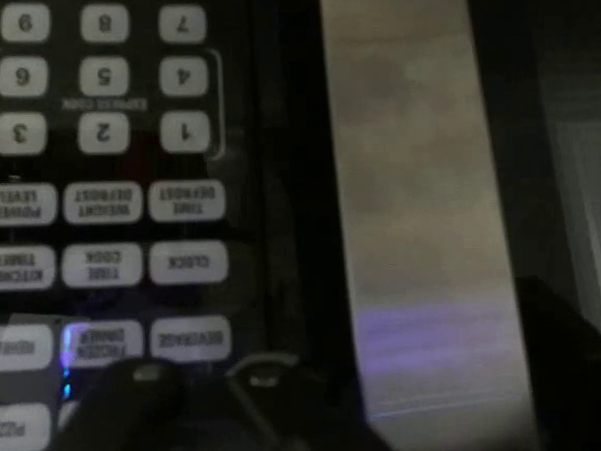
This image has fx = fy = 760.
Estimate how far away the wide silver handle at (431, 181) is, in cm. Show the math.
Real size ≈ 3.1 cm
Edges: (339, 196), (495, 171)
Apparent size = √((495 - 339)² + (196 - 171)²) = 158 px
Depth = focal length · real size / apparent size = 760 · 3.1 / 158 = 14.9 cm
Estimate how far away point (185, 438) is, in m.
0.107
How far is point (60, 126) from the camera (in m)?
0.177
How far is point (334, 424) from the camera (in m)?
0.103
